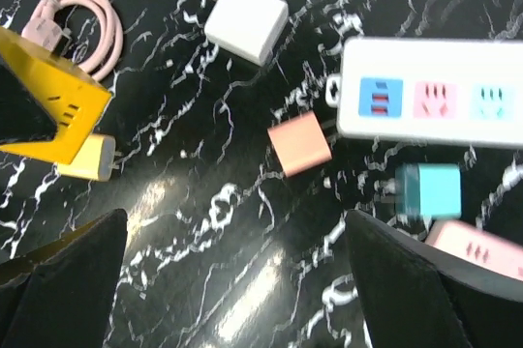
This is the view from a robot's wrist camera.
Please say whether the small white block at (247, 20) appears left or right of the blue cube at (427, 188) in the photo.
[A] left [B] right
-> [A]
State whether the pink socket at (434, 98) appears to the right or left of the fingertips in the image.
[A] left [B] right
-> [B]
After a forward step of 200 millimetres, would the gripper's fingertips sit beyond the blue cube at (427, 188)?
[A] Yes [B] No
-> [A]
